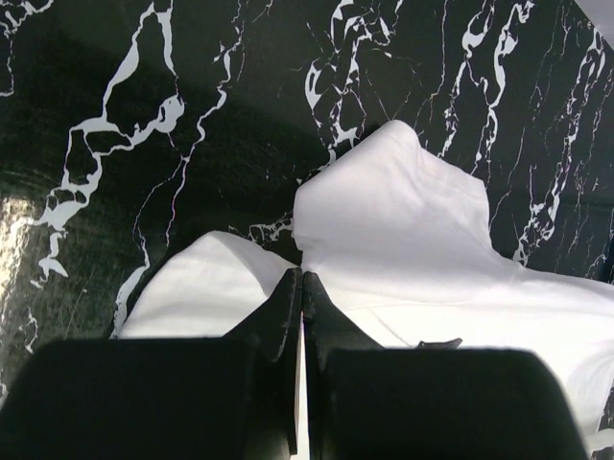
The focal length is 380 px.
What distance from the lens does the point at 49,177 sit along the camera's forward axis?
0.568ft

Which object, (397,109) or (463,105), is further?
(463,105)

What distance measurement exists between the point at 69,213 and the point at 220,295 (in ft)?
0.284

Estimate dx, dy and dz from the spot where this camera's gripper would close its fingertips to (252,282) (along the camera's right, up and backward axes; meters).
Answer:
(-0.030, -0.009, -0.069)

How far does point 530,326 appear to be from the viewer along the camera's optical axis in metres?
0.370

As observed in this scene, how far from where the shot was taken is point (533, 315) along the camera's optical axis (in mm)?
362

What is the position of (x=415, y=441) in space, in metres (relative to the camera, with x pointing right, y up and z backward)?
(0.009, -0.017, -0.030)

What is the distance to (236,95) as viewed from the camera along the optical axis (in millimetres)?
209

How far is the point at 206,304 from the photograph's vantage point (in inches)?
8.31

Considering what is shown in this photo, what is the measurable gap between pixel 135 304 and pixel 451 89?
269mm

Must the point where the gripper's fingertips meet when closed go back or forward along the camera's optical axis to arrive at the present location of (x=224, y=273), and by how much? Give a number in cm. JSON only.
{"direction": "forward", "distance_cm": 6.3}

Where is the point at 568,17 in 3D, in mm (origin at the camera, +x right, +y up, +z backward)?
(243, 202, -346)

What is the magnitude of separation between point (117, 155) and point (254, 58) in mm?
92

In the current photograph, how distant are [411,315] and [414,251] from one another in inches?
2.26

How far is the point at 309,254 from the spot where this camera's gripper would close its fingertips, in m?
0.075

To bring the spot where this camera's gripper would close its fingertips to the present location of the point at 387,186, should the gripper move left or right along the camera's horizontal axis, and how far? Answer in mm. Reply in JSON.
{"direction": "right", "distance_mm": 54}

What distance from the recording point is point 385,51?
0.829ft

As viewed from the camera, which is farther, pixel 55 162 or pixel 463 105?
pixel 463 105

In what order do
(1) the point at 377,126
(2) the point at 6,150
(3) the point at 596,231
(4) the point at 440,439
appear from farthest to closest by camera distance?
(3) the point at 596,231, (1) the point at 377,126, (2) the point at 6,150, (4) the point at 440,439

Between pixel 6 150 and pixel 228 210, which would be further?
pixel 228 210

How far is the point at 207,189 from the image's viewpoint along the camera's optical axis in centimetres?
21.1

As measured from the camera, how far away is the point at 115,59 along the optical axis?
17.8 centimetres

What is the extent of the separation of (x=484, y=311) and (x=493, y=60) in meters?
0.213

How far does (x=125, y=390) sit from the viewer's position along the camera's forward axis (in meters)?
0.032

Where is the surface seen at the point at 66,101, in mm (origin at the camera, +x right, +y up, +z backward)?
(-112, 61, -171)

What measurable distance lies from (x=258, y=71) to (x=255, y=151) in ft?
0.149

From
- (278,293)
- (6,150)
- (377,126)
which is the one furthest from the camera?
(377,126)
